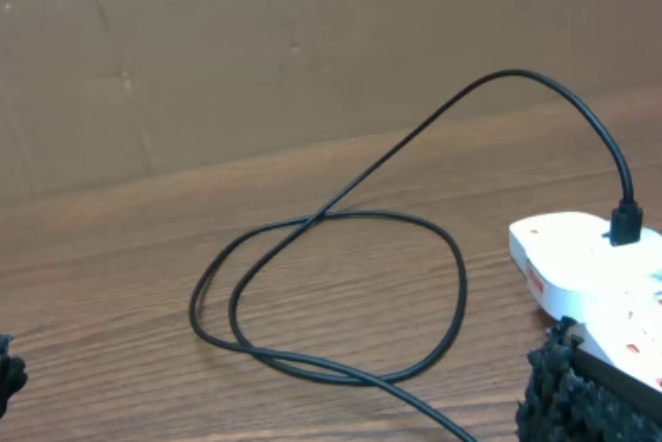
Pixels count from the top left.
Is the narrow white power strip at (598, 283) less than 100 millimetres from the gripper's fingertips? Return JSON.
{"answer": false}
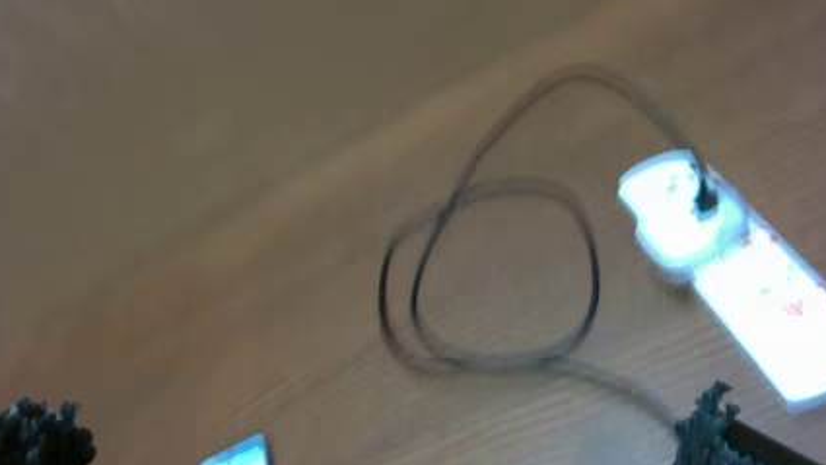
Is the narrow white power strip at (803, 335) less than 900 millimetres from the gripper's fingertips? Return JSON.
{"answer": true}
